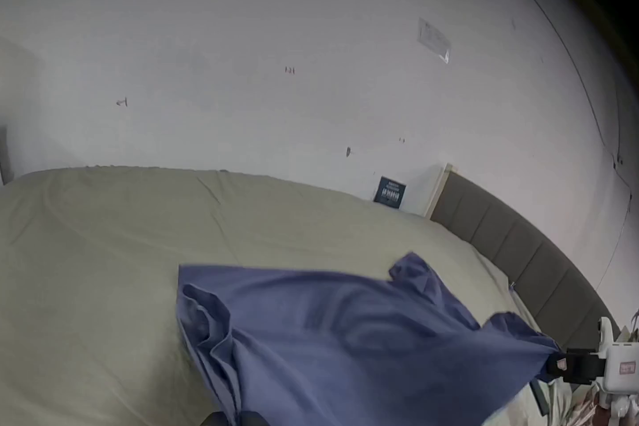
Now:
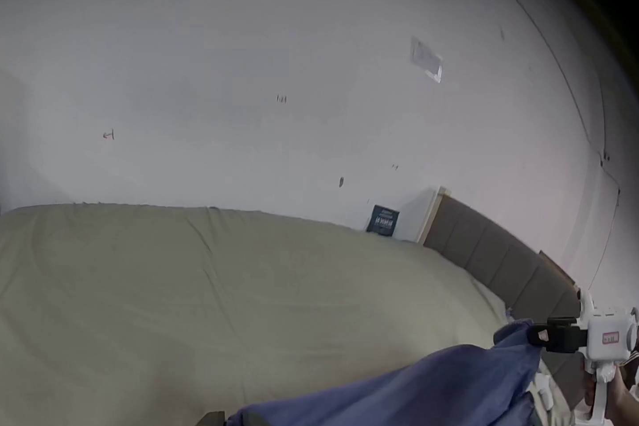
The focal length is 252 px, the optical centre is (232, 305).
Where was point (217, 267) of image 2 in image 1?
[225, 214]
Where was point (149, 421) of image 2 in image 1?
[154, 329]
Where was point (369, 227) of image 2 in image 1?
[376, 197]
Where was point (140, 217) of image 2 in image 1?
[151, 176]
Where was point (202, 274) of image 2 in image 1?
[211, 219]
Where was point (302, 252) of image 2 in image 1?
[307, 209]
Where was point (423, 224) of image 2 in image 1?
[430, 198]
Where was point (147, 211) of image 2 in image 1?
[158, 172]
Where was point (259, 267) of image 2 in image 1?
[265, 216]
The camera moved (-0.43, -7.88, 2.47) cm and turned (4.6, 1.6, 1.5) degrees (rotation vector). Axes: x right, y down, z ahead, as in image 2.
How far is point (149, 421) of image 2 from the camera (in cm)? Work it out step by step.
In image 1: (154, 329)
Lens distortion: too large to triangulate
Depth ≈ 26.1 cm
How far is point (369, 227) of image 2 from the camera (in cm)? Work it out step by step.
In image 1: (376, 197)
Lens distortion: too large to triangulate
Depth ≈ 110.8 cm
